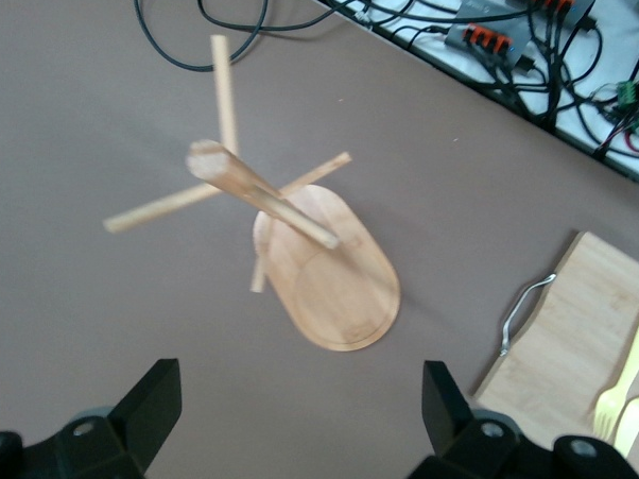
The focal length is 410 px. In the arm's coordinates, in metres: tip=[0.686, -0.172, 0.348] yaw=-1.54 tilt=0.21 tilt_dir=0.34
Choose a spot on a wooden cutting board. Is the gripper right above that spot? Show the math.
Wooden cutting board: pixel (570, 348)
Going straight down, the gripper lands at: (338, 311)
Offset right in the picture ≈ 0.267 m
Offset up in the picture ≈ -0.047 m
Picture right, in the arm's axes = (cos(yaw), sin(yaw)) = (cos(-1.54), sin(-1.54)) = (0.031, -1.000)
Picture up, in the arm's axes = (-sin(yaw), cos(yaw)) = (1.000, 0.031)
Move = offset right × picture right + offset up × picture up = 0.267 × (0.031, -1.000) + (-0.047) × (1.000, 0.031) = (-0.039, -0.268) m
Goal = tip + move = (0.686, -0.172) + (-0.039, -0.268) = (0.647, -0.440) m
Length of the move = √((-0.039)² + (-0.268)²) = 0.271 m
Lined up (within 0.02 m)? 0.271 ≥ 0.02, so no
